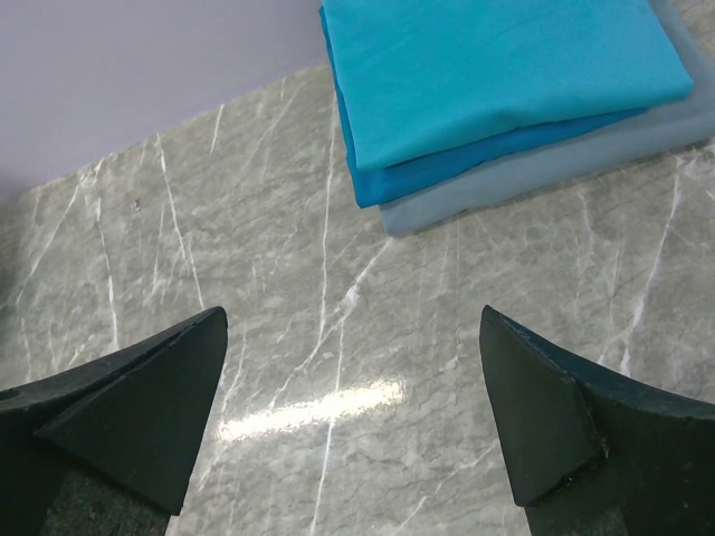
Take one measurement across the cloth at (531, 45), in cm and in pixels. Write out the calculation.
Real size ≈ 22.3 cm
Edges: (341, 87), (655, 19)
Apparent size = sqrt((655 - 341)^2 + (87 - 19)^2) = 321 px
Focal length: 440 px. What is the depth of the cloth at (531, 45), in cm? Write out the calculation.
Distance from the camera = focal length * real size / apparent size = 440 * 22.3 / 321 = 30.6 cm
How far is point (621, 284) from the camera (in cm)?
32.5
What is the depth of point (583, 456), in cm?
7.7
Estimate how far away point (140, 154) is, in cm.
52.9
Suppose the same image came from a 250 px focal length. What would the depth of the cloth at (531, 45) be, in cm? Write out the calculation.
Distance from the camera = focal length * real size / apparent size = 250 * 22.3 / 321 = 17.4 cm
